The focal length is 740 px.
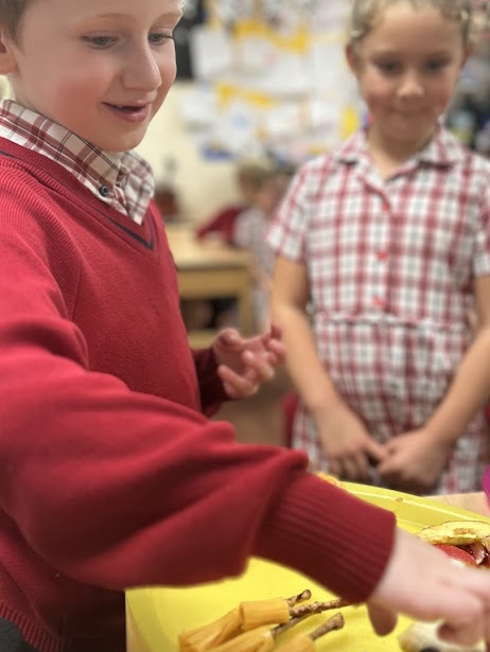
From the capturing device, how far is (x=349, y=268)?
117 centimetres

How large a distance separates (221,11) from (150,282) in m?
5.00

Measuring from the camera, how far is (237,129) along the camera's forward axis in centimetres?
549

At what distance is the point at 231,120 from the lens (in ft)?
17.9

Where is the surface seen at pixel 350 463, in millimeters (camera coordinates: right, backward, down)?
(163, -1132, 212)

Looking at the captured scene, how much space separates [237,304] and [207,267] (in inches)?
24.7

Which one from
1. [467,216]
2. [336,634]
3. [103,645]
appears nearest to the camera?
[336,634]

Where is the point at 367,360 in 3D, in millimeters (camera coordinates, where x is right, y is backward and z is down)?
(192, -1153, 55)

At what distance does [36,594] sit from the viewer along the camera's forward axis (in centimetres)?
62

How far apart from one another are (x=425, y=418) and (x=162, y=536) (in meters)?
0.83

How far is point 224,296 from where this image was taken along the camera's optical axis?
3.74 m

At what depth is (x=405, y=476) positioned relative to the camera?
3.59 ft

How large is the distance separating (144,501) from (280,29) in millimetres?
5405

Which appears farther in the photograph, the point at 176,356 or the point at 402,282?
the point at 402,282

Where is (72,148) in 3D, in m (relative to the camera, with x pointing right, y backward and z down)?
(-0.14, -0.63, -0.15)

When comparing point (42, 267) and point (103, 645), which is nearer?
point (42, 267)

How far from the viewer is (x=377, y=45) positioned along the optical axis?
103cm

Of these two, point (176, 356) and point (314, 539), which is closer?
point (314, 539)

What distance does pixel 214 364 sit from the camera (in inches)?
33.4

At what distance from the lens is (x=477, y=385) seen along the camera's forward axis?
1.11 meters

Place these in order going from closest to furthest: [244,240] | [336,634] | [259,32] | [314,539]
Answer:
1. [314,539]
2. [336,634]
3. [244,240]
4. [259,32]

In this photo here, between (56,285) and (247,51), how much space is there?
5159 mm

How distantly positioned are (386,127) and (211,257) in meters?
2.29
